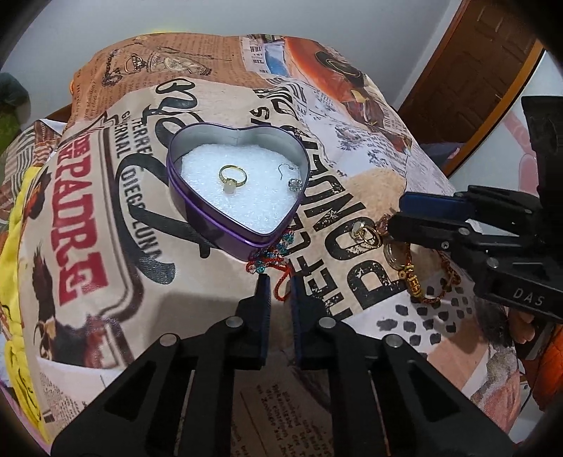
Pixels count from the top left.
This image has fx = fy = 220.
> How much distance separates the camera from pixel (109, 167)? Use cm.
Looks like 12.8 cm.
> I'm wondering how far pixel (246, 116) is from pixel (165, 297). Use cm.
Somewhere around 17.0 cm.
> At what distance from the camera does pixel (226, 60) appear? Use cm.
Its depth is about 39.4 cm.
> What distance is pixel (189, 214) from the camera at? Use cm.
12.8 cm from the camera.
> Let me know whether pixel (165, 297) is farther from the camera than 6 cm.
yes
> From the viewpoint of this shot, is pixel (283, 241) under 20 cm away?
yes
